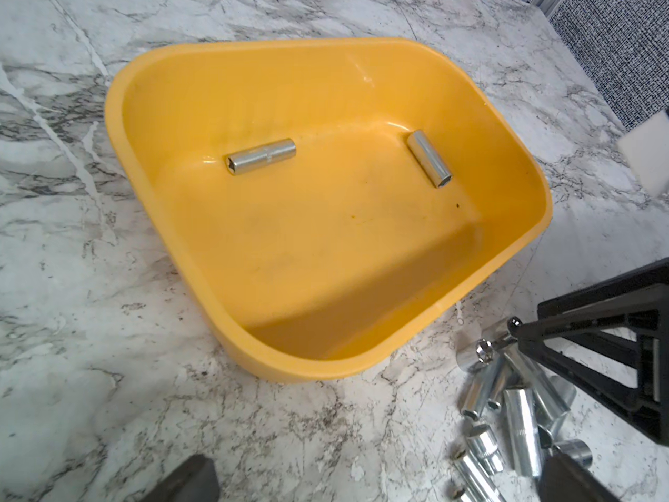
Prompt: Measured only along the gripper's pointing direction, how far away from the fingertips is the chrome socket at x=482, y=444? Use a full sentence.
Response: The chrome socket at x=482, y=444 lies ahead of the gripper tips, along the gripper axis, by 72mm.

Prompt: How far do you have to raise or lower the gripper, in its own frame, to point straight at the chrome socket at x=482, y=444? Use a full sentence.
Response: The up/down offset of the chrome socket at x=482, y=444 from the tool axis, in the tool frame, is 82mm down.

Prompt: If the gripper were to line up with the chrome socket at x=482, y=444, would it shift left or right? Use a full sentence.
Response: Relative to the end effector, the chrome socket at x=482, y=444 falls on the right.

